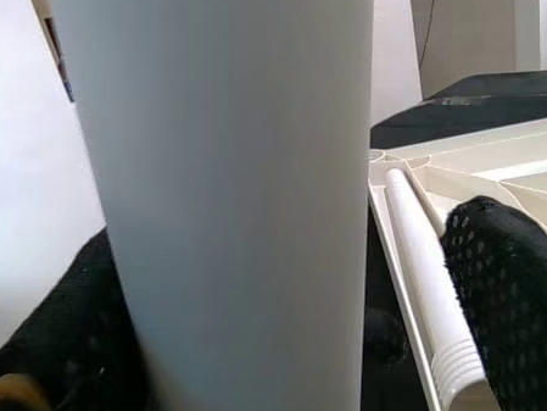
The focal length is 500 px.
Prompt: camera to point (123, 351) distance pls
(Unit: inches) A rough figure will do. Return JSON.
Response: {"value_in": 3}

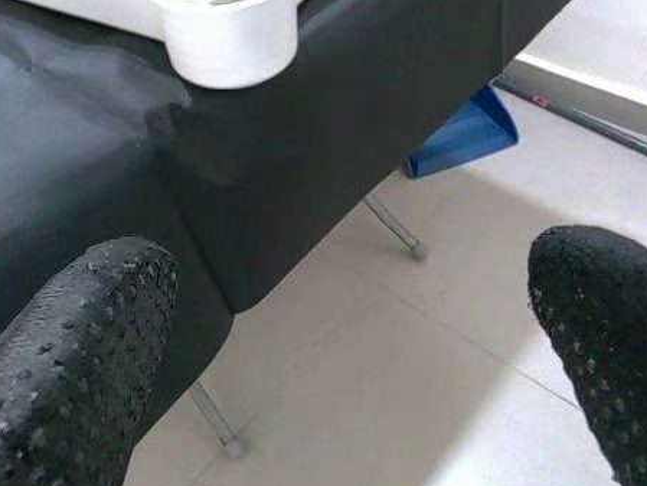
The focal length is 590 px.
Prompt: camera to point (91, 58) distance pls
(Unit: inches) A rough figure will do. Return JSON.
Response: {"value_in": 10}

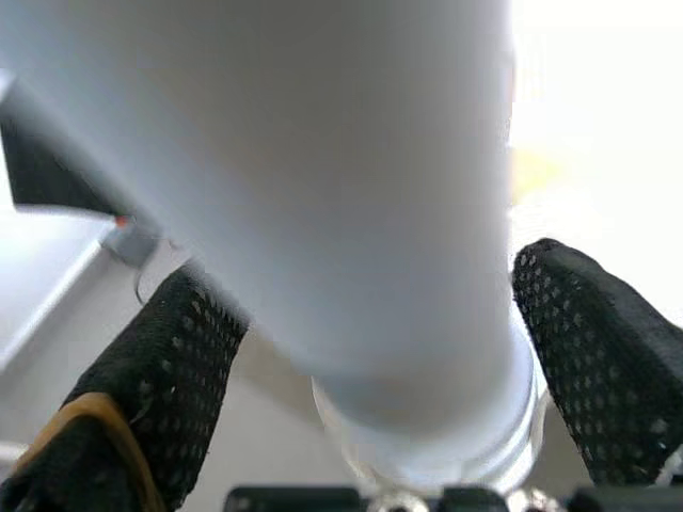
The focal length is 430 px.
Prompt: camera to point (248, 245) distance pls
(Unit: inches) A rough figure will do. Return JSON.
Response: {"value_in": 3}

